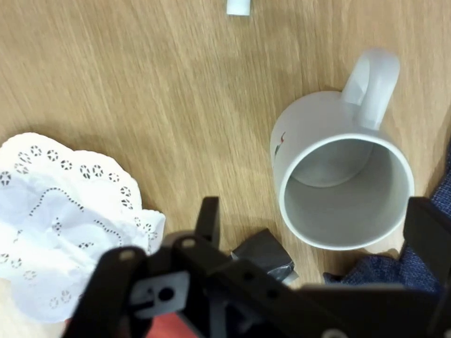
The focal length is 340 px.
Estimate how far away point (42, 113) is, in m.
0.32
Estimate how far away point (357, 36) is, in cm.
28.0
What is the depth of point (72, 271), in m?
0.37
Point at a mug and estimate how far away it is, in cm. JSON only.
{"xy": [342, 188], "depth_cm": 31.6}
